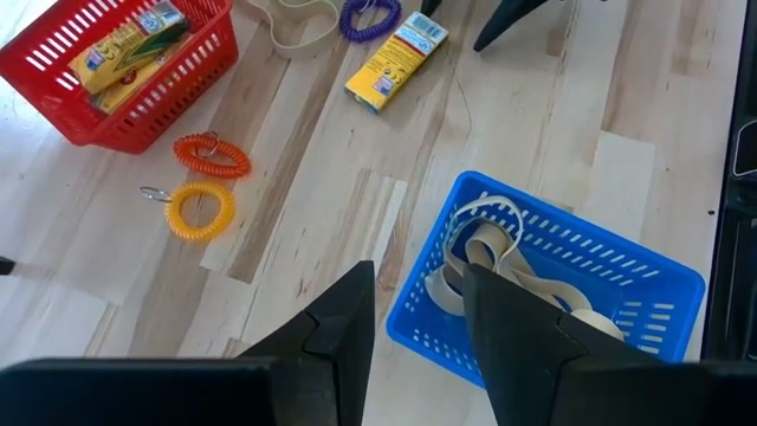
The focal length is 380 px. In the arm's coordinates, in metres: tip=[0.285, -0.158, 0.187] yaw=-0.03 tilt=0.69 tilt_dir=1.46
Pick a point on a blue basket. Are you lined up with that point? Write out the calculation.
Blue basket: pixel (642, 289)
Spot straight below the gripper: (387, 315)
Error right in the image: about 0.169 m
Error up in the image: about 0.018 m
Image right, in the arm's axes = (cos(yaw), sin(yaw)) = (cos(-0.03), sin(-0.03)) = (1.000, -0.030)
Image up, in the arm's axes = (-sin(yaw), cos(yaw)) = (0.030, 1.000)
Move = error right * image right + error up * image up = 0.169 * (1.000, -0.030) + 0.018 * (0.030, 1.000) = (0.170, 0.013) m
Target = tip + move = (0.285, -0.158) + (0.170, 0.013) = (0.455, -0.145) m
Distance to move = sqrt(0.170^2 + 0.013^2) = 0.170 m
Lined up (within 0.02 m)? 0.170 >= 0.02, so no
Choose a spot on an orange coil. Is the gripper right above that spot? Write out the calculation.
Orange coil: pixel (195, 142)
Spot straight below the gripper: (387, 315)
Error right in the image: about -0.151 m
Error up in the image: about 0.142 m
Image right, in the arm's axes = (cos(yaw), sin(yaw)) = (cos(-0.03), sin(-0.03)) = (1.000, -0.030)
Image up, in the arm's axes = (-sin(yaw), cos(yaw)) = (0.030, 1.000)
Move = error right * image right + error up * image up = -0.151 * (1.000, -0.030) + 0.142 * (0.030, 1.000) = (-0.147, 0.147) m
Target = tip + move = (0.285, -0.158) + (-0.147, 0.147) = (0.138, -0.011) m
Distance to move = sqrt((-0.147)^2 + 0.147^2) = 0.208 m
Lined up (within 0.02 m)? 0.208 >= 0.02, so no
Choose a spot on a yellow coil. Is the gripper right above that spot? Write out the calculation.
Yellow coil: pixel (195, 188)
Spot straight below the gripper: (387, 315)
Error right in the image: about -0.148 m
Error up in the image: about 0.104 m
Image right, in the arm's axes = (cos(yaw), sin(yaw)) = (cos(-0.03), sin(-0.03)) = (1.000, -0.030)
Image up, in the arm's axes = (-sin(yaw), cos(yaw)) = (0.030, 1.000)
Move = error right * image right + error up * image up = -0.148 * (1.000, -0.030) + 0.104 * (0.030, 1.000) = (-0.145, 0.108) m
Target = tip + move = (0.285, -0.158) + (-0.145, 0.108) = (0.140, -0.050) m
Distance to move = sqrt((-0.145)^2 + 0.108^2) = 0.181 m
Lined up (within 0.02 m)? 0.181 >= 0.02, so no
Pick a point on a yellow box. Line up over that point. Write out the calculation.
Yellow box: pixel (385, 72)
Spot straight below the gripper: (387, 315)
Error right in the image: about 0.001 m
Error up in the image: about 0.194 m
Image right, in the arm's axes = (cos(yaw), sin(yaw)) = (cos(-0.03), sin(-0.03)) = (1.000, -0.030)
Image up, in the arm's axes = (-sin(yaw), cos(yaw)) = (0.030, 1.000)
Move = error right * image right + error up * image up = 0.001 * (1.000, -0.030) + 0.194 * (0.030, 1.000) = (0.007, 0.194) m
Target = tip + move = (0.285, -0.158) + (0.007, 0.194) = (0.292, 0.036) m
Distance to move = sqrt(0.007^2 + 0.194^2) = 0.194 m
Lined up before the move (within 0.02 m)? 0.194 >= 0.02, so no
